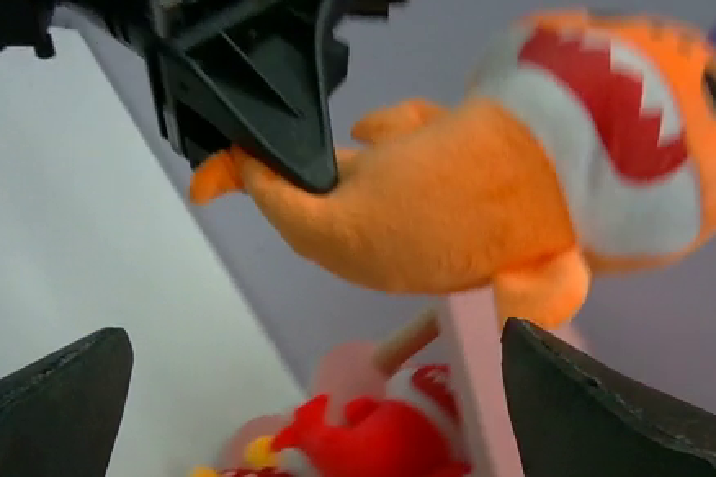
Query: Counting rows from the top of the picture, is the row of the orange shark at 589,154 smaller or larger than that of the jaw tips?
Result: Smaller.
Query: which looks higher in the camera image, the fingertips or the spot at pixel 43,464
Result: The fingertips.
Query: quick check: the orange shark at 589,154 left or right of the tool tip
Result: Right.
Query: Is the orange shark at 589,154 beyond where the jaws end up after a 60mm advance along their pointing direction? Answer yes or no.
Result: Yes.
